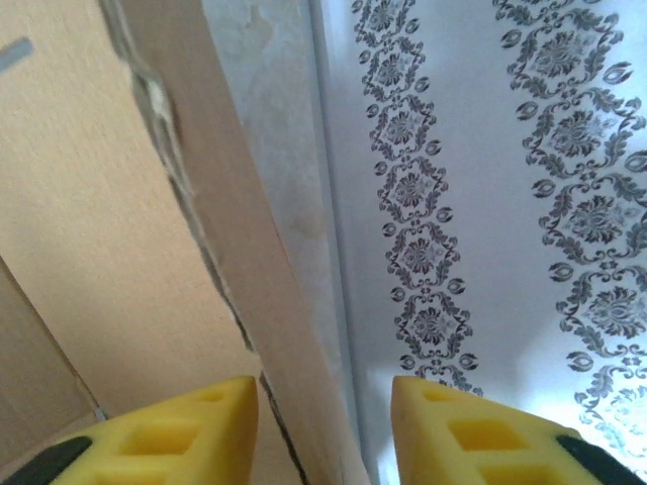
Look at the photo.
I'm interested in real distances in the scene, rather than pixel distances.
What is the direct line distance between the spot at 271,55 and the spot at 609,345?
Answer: approximately 0.349 m
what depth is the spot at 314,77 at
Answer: approximately 0.412 m
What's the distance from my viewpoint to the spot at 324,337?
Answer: approximately 0.341 m
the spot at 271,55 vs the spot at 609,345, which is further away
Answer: the spot at 271,55
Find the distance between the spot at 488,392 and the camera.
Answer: approximately 0.297 m
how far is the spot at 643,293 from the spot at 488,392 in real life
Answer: approximately 0.122 m
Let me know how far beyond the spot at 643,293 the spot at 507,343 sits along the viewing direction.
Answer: approximately 0.053 m
